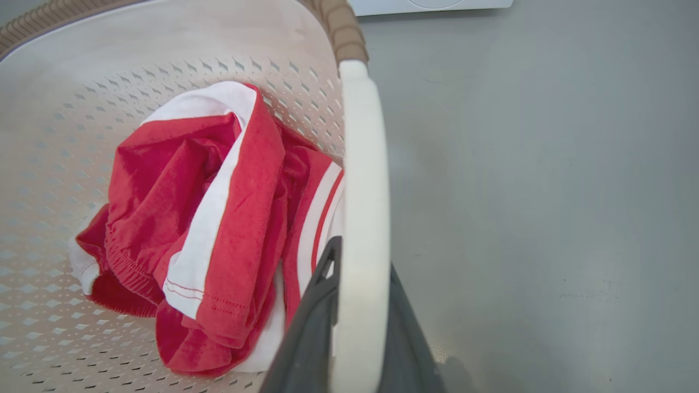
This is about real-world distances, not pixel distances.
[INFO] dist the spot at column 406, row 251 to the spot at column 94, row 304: 333mm.
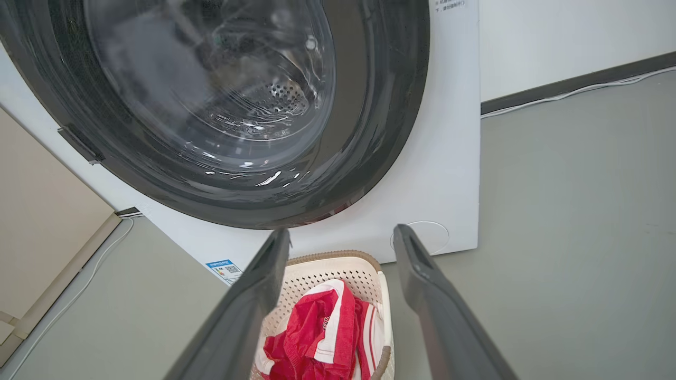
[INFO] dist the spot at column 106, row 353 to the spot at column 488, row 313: 927mm.
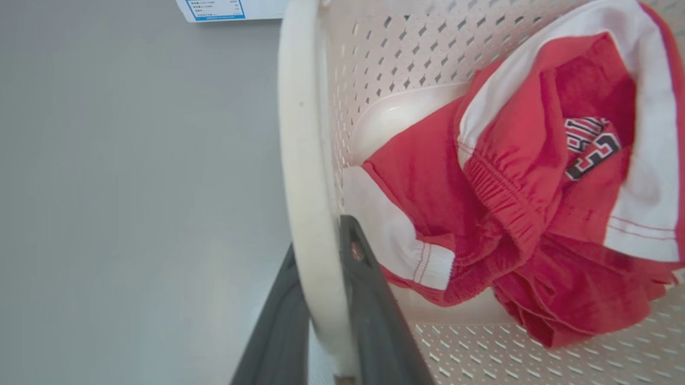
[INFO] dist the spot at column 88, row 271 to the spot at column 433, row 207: 431mm.
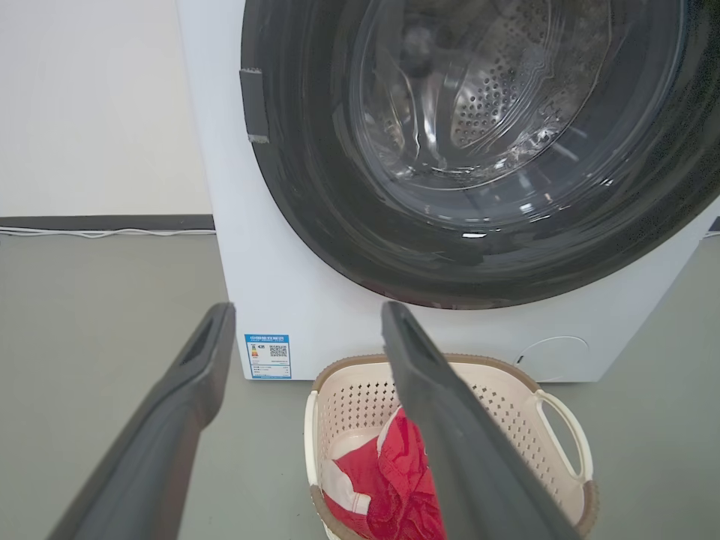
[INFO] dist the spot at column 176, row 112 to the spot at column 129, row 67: 140mm.
